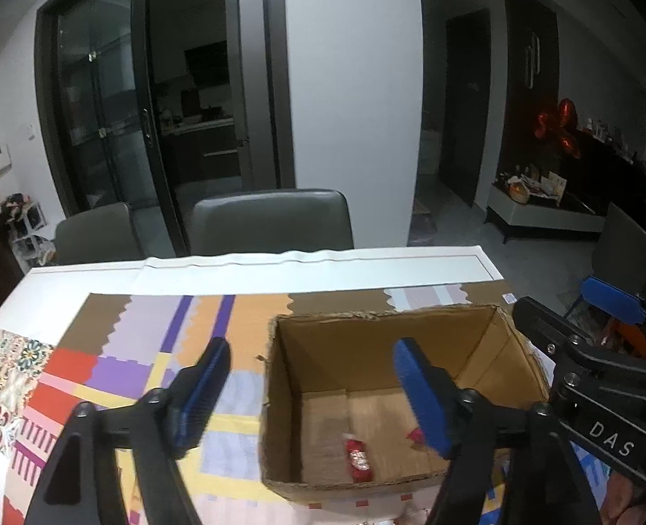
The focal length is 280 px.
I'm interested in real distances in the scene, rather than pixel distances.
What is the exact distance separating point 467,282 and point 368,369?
12.89 inches

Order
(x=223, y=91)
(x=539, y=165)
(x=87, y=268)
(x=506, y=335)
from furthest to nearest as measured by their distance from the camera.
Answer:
1. (x=223, y=91)
2. (x=539, y=165)
3. (x=87, y=268)
4. (x=506, y=335)

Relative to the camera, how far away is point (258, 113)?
1.18 metres

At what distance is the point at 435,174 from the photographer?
323.1cm

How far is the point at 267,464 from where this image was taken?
0.14m

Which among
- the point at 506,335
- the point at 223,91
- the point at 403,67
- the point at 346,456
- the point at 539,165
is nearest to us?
the point at 506,335

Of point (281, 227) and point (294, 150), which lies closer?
point (281, 227)

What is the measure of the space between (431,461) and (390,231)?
1.30 m

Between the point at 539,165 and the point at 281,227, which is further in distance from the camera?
the point at 539,165

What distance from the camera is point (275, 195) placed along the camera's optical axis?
0.60 meters

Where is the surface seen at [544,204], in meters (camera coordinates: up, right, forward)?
(0.497, 1.865, 1.737)

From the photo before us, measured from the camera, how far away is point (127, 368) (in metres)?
0.34

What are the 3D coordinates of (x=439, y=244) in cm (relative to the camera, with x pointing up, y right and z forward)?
(13.3, 87.1, 193.6)

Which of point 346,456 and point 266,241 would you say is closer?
point 346,456

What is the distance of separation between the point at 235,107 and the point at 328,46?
602 millimetres

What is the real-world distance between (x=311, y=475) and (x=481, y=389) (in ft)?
0.70

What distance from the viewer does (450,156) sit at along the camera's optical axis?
285.9 cm

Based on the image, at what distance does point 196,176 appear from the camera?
9.941 feet

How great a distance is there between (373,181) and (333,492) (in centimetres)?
128.5

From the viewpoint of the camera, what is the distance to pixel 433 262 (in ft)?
1.83

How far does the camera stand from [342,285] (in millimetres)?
506

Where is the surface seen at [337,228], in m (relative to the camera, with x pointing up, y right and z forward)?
(0.074, 0.032, 0.606)

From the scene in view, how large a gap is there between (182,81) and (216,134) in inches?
37.44
